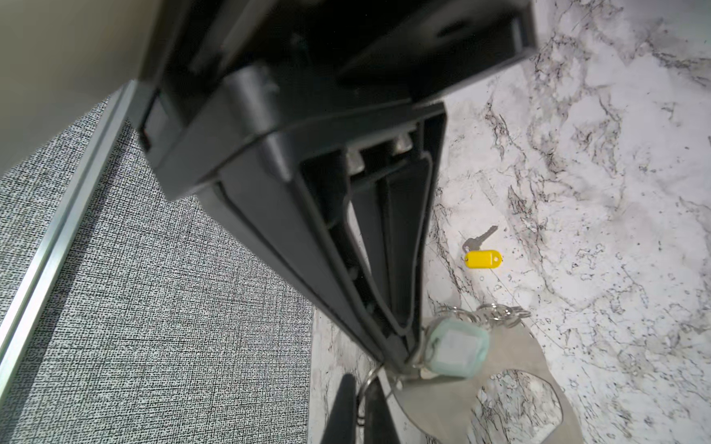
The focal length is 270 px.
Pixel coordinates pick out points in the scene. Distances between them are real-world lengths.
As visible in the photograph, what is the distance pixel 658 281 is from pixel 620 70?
214 millimetres

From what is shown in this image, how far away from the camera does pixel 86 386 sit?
1.367 feet

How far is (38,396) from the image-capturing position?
38.4 cm

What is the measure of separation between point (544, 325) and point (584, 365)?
4.4 centimetres

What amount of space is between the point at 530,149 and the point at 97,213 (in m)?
0.717

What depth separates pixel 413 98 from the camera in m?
0.074

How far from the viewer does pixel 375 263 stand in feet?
0.329

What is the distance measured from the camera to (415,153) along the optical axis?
3.18 inches

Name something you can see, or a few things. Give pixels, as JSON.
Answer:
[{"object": "teal tag", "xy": [457, 347]}]

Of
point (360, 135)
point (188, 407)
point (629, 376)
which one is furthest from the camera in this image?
point (188, 407)

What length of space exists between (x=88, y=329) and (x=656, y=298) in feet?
2.429

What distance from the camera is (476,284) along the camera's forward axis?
1.168 feet

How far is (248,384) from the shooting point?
0.557 m

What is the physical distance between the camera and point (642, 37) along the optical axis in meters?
0.292

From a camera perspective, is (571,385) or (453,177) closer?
(571,385)

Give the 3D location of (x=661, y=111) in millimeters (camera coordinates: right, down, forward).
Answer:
(294, -100, 263)

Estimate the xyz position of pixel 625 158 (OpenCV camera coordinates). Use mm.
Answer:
(272, -60, 273)

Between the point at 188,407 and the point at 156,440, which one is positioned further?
the point at 188,407
